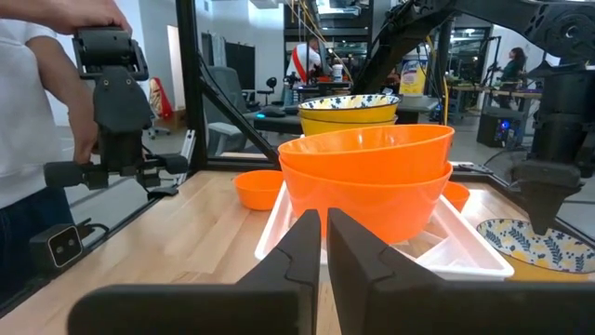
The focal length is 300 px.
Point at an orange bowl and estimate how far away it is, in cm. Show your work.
Location: (391, 208)
Edges: (291, 199), (435, 203)
Span in the image = √((435 - 291)² + (203 - 199)²) = 144 px
Real span ≈ 8.7 cm
Depth = focal length · real span / span in the image = 300 · 8.7 / 144 = 18.1 cm
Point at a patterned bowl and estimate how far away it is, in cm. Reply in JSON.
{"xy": [552, 251], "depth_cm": 39.0}
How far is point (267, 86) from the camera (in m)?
5.860
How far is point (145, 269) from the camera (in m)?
0.397
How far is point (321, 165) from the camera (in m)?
0.171
